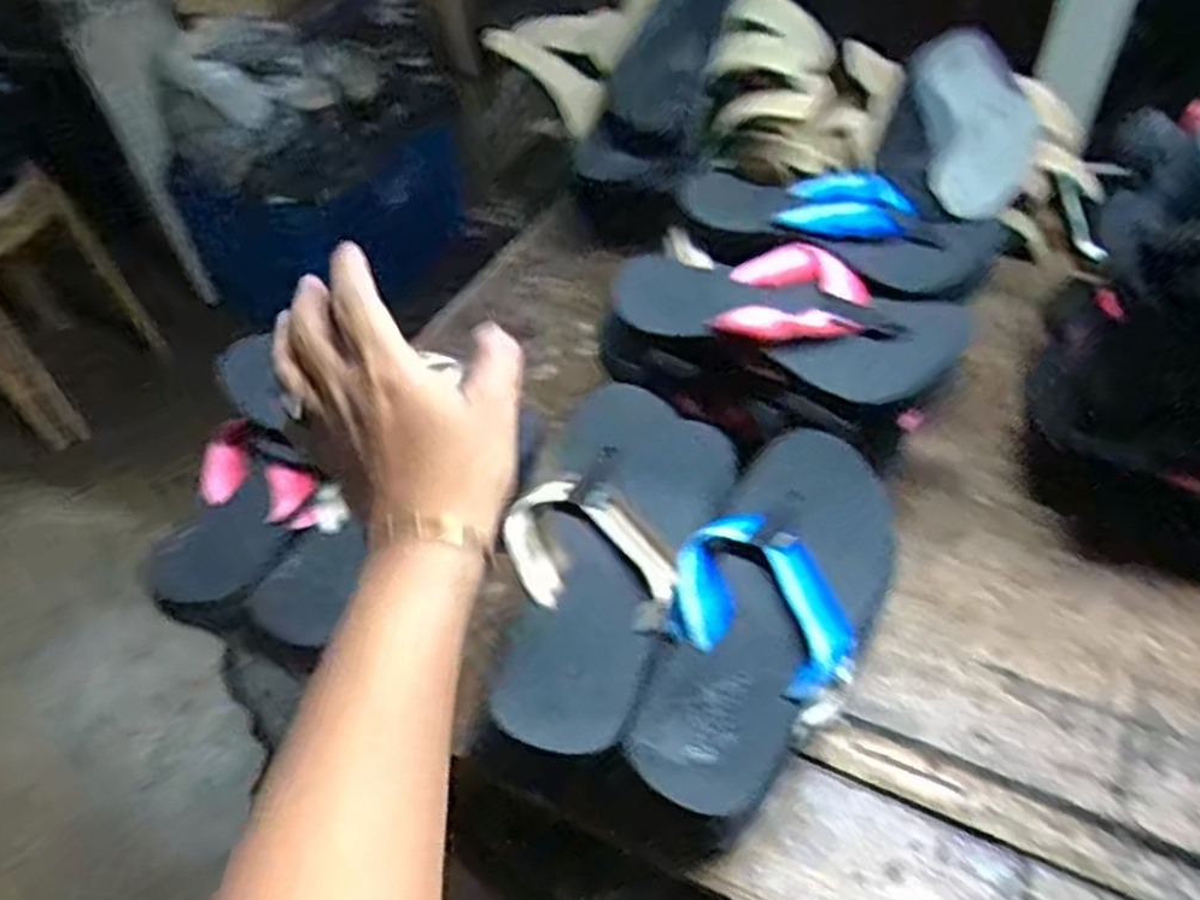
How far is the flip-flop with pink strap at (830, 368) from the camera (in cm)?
57.8
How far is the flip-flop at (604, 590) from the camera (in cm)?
50.4
